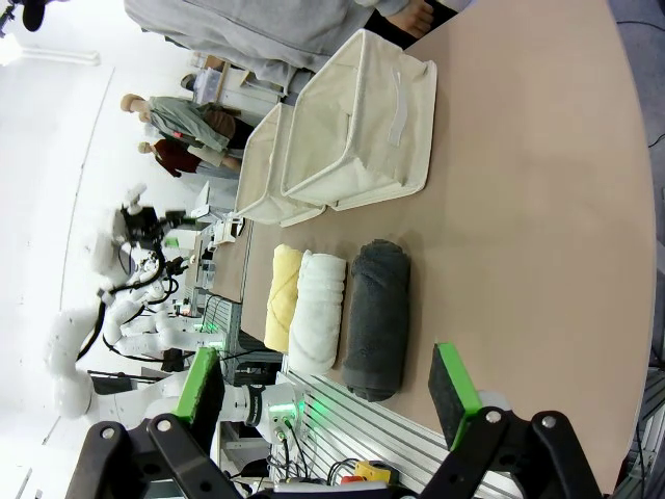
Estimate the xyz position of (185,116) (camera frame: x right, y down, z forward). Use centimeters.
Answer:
(-108.1, -102.0, 248.3)

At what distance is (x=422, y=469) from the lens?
0.60 m

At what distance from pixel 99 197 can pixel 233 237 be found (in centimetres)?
338.1

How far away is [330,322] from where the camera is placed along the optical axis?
2.077ft

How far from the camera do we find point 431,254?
48.3 cm

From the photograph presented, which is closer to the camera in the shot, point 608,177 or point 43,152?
point 608,177

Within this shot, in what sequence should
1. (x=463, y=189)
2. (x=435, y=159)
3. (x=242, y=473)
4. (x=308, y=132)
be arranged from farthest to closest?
(x=242, y=473) → (x=308, y=132) → (x=435, y=159) → (x=463, y=189)

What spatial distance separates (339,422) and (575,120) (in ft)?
2.71

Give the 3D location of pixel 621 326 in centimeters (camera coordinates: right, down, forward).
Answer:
(24.2, 5.9, 24.7)

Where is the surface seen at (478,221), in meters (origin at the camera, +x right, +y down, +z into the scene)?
(0.169, -0.040, 0.418)

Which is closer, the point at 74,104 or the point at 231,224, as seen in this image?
the point at 231,224

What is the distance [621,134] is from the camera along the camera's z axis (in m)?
0.26

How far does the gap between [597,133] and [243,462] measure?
2.58 metres

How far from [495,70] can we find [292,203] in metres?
0.47

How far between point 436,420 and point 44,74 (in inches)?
250.81

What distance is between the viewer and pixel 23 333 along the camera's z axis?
3653 millimetres

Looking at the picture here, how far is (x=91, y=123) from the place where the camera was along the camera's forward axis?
436.1 cm

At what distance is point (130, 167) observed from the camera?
15.286 feet

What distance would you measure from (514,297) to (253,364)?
209.8 cm

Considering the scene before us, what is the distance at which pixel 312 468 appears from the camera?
949mm

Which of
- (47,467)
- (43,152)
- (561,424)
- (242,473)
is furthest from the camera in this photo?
(43,152)

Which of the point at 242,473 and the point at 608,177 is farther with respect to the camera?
the point at 242,473

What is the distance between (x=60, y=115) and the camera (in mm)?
4104
